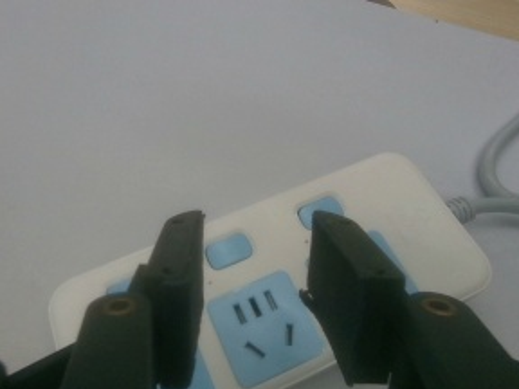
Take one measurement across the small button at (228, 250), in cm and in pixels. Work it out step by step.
Actual size: about 1.2 cm
Opposite edges: (222, 238), (235, 264)
Size in pixels = sqrt((235 - 222)^2 + (264 - 238)^2) = 29 px
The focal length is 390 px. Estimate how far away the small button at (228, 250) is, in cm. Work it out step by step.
Depth = focal length * actual size / size in pixels = 390 * 1.2 / 29 = 16.1 cm
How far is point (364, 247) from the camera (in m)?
0.082
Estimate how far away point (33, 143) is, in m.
0.225
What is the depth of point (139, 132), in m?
0.226
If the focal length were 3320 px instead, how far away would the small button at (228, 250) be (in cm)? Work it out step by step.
Depth = focal length * actual size / size in pixels = 3320 * 1.2 / 29 = 137.4 cm
